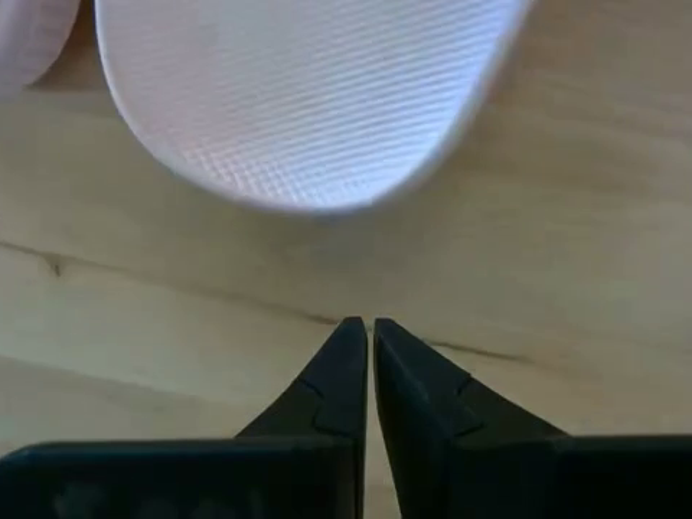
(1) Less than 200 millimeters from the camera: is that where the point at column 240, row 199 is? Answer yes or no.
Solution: yes
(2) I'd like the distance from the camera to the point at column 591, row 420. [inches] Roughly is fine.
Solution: approximately 6 inches
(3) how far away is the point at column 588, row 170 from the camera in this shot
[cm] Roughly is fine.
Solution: approximately 12 centimeters
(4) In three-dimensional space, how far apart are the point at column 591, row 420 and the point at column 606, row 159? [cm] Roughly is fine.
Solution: approximately 8 centimeters
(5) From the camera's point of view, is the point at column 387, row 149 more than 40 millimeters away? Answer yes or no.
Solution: yes
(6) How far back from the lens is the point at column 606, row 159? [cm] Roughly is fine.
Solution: approximately 11 centimeters
